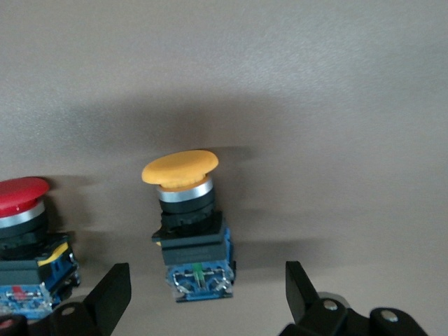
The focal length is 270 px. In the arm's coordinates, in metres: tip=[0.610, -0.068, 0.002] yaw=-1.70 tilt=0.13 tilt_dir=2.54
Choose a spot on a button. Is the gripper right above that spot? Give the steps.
Button: at (180, 169)
Spot straight below the gripper: (207, 267)
Offset right in the image ≈ -0.010 m
Offset up in the image ≈ 0.064 m
Image right, in the arm's axes = (cos(yaw), sin(yaw)) = (cos(-1.70), sin(-1.70)) = (-0.129, -0.992)
Image up, in the arm's axes = (-sin(yaw), cos(yaw)) = (0.992, -0.129)
Move = offset right × image right + offset up × image up = -0.010 × (-0.129, -0.992) + 0.064 × (0.992, -0.129) = (0.065, 0.002) m
Target = tip + move = (0.610, -0.068) + (0.065, 0.002) = (0.675, -0.066) m
Length of the move = √(0.065² + 0.002²) = 0.065 m
Lined up (within 0.02 m)? 0.065 ≥ 0.02, so no
